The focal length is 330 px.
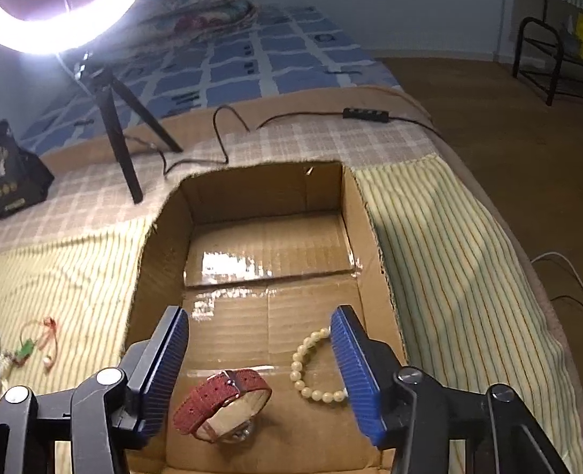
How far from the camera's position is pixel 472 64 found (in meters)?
1.460

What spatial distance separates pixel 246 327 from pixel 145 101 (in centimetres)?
61.8

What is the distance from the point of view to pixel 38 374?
9.08 inches

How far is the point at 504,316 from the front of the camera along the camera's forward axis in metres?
0.238

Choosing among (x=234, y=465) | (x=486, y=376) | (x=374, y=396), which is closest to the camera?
(x=374, y=396)

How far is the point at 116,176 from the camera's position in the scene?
1.422 ft

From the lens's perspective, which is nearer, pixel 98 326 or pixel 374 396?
pixel 374 396

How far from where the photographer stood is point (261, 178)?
12.04 inches

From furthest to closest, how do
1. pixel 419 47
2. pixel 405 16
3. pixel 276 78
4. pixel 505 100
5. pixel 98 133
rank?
pixel 419 47
pixel 405 16
pixel 505 100
pixel 276 78
pixel 98 133

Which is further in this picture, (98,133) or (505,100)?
(505,100)

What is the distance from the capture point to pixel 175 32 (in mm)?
892

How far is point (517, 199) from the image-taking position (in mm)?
791

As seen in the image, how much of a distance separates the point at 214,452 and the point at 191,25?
1130mm

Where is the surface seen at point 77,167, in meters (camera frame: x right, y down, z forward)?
(-0.361, -0.118, 0.466)

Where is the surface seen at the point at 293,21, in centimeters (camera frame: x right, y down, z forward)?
(2.5, -79.7, 103.4)

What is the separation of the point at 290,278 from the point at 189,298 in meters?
0.092

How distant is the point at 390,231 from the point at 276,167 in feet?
0.413

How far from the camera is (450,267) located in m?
0.277

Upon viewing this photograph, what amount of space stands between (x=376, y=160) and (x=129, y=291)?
31.9 centimetres

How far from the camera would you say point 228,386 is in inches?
6.58

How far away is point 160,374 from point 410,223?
0.934 feet

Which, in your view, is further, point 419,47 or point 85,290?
point 419,47

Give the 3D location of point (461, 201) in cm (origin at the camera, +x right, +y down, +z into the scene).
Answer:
(18.5, -3.6, 32.3)
